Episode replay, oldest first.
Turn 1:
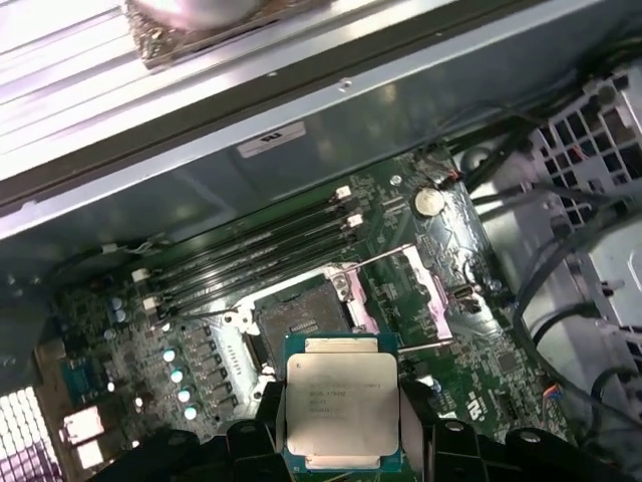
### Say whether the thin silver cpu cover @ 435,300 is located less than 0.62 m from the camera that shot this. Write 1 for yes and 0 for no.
1

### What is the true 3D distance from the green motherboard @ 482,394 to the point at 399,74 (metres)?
0.226

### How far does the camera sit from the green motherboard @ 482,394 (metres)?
0.271

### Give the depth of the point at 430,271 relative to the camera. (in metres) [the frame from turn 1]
0.278

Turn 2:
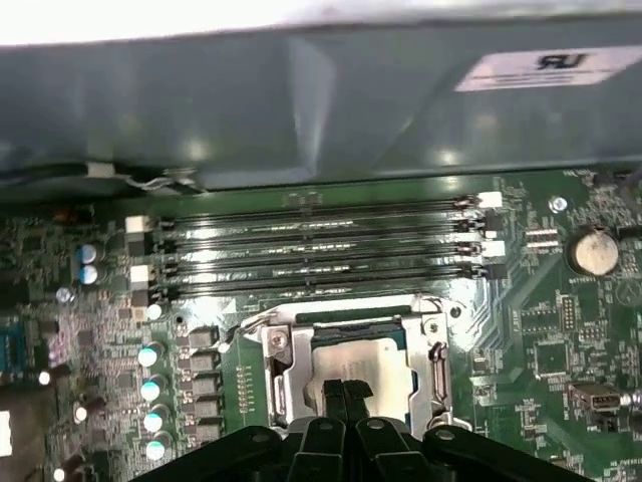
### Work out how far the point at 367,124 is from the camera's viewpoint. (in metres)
0.102

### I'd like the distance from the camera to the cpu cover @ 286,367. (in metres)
0.178

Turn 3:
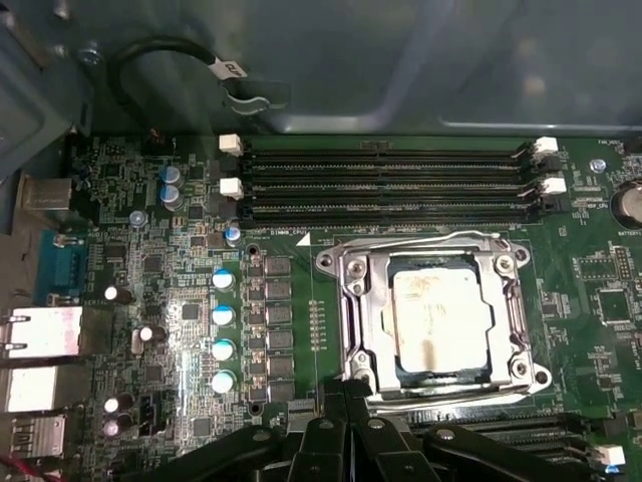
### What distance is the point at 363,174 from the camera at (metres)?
0.188

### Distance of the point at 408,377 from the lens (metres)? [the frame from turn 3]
0.168

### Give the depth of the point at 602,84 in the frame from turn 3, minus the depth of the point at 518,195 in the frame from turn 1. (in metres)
-0.127

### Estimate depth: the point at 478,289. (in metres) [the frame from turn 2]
0.184

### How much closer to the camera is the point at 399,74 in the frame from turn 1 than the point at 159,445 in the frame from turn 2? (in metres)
0.036

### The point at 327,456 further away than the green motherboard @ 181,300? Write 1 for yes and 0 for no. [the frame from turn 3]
0

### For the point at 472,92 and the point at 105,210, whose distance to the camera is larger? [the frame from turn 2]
point at 105,210

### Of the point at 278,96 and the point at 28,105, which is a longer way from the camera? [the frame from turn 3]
point at 278,96

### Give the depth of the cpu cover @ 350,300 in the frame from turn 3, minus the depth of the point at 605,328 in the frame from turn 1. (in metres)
-0.113

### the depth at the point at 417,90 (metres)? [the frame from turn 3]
0.167

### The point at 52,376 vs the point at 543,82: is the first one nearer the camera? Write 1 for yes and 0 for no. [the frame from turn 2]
0

